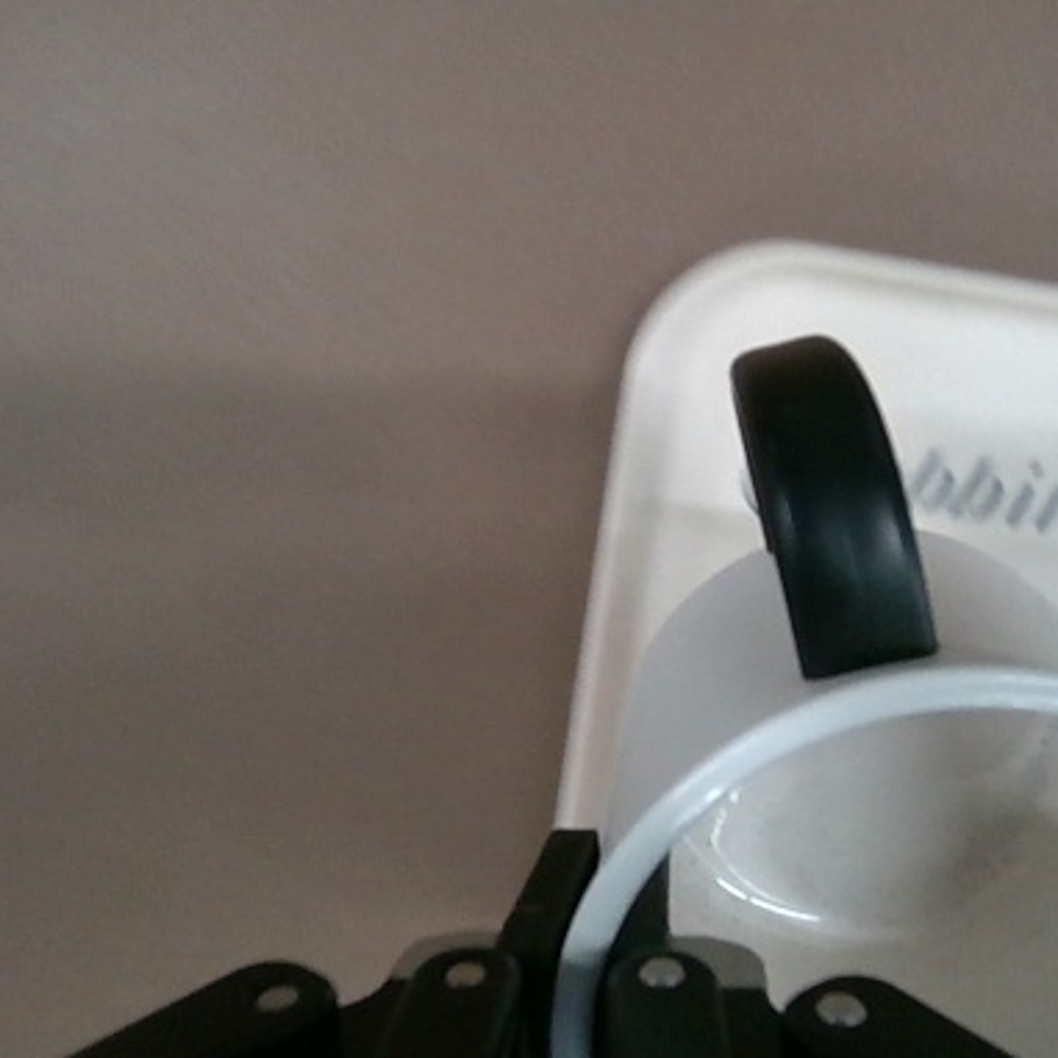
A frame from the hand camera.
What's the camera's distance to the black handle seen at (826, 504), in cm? About 11.7 cm
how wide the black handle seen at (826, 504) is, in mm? About 16 mm
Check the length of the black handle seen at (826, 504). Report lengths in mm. About 39 mm
